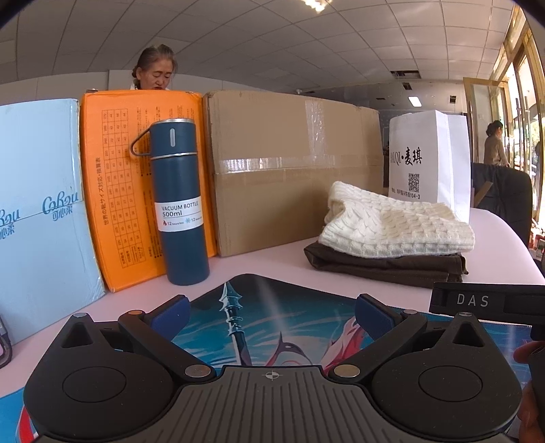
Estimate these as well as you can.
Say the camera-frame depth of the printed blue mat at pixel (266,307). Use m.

0.275

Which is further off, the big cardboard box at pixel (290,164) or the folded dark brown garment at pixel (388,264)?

big cardboard box

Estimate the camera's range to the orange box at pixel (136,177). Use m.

0.317

